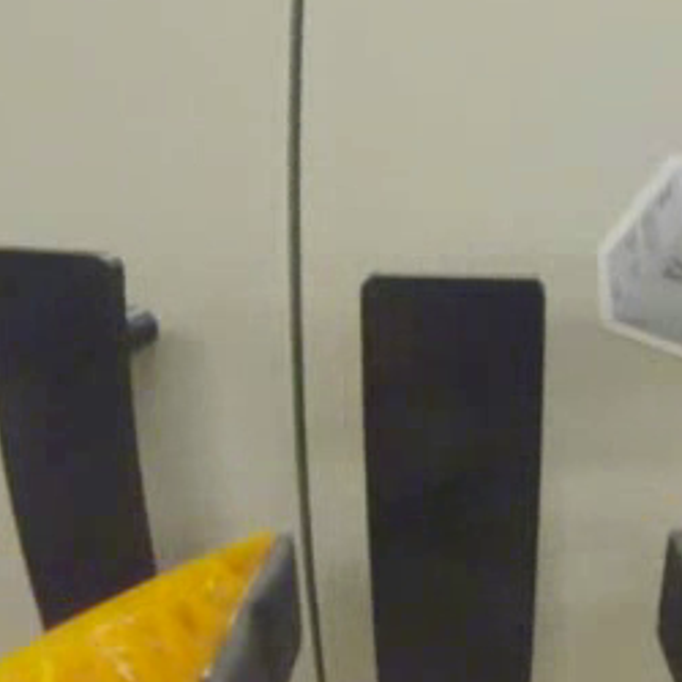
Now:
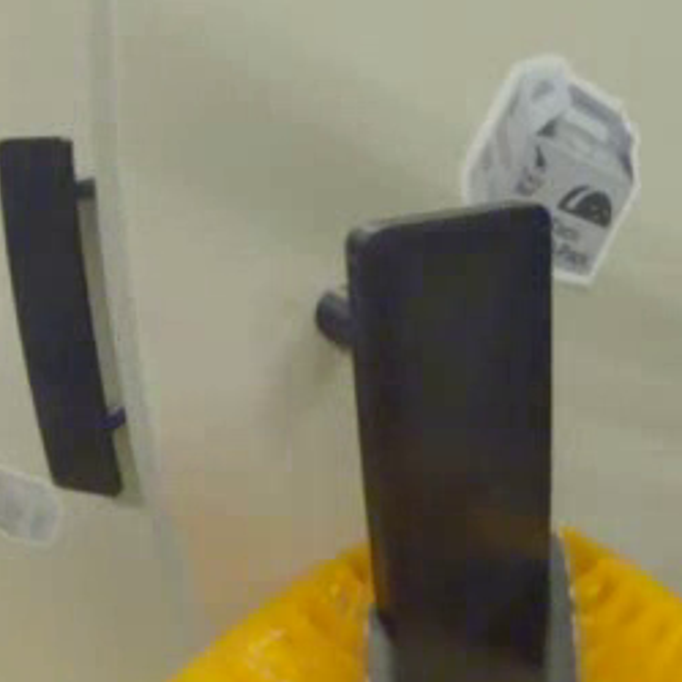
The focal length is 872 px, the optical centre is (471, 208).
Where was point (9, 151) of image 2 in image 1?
[2, 267]
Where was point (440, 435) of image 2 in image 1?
moved
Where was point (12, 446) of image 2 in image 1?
hidden
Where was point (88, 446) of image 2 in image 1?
out of view
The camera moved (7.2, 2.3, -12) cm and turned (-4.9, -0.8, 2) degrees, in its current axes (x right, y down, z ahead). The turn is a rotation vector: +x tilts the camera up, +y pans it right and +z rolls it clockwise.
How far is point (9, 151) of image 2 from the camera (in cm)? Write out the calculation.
Same point in image 1: (2, 267)
Lens distortion: too large to triangulate
Estimated depth ≈ 25.6 cm
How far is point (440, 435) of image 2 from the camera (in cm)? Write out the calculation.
Same point in image 1: it moved, so can't triangulate
Estimated depth ≈ 12.0 cm
